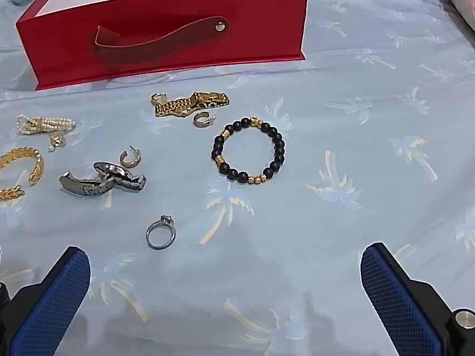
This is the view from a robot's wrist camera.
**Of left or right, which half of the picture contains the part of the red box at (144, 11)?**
left

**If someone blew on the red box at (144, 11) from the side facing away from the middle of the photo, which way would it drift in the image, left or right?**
right

